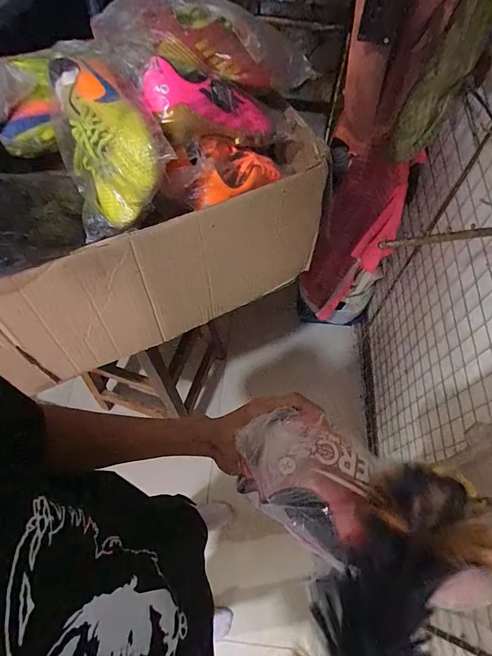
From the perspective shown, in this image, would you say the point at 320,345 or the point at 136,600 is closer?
the point at 136,600

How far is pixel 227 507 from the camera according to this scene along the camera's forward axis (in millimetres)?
1429

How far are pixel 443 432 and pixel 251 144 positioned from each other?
784 mm

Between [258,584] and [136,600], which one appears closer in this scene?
[136,600]

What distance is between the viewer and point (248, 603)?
50.92 inches

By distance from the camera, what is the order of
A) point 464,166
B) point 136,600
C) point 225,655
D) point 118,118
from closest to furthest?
point 136,600
point 118,118
point 464,166
point 225,655

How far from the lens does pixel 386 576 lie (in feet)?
0.989

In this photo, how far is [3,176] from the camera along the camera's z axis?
533mm

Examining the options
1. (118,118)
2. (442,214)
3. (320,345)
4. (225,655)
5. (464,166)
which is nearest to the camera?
(118,118)

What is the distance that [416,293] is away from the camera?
1.168 metres

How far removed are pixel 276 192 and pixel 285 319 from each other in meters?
1.117

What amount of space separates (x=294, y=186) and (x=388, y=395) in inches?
37.33

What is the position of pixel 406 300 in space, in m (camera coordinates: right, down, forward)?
(0.498, -0.087, 1.231)

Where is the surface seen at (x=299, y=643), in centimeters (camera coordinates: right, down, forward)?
(16.2, 94.4, 118.7)

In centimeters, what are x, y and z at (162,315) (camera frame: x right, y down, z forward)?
(-14.7, -2.1, 69.9)

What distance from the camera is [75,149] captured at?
581 millimetres

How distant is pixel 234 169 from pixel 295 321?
3.736 feet

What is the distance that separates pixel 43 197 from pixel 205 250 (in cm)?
24.2

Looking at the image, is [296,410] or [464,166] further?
[464,166]

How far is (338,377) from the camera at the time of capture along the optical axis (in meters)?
1.729

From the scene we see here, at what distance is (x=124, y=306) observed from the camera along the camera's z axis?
0.650m

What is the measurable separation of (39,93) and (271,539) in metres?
1.420

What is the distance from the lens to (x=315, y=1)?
1769 millimetres
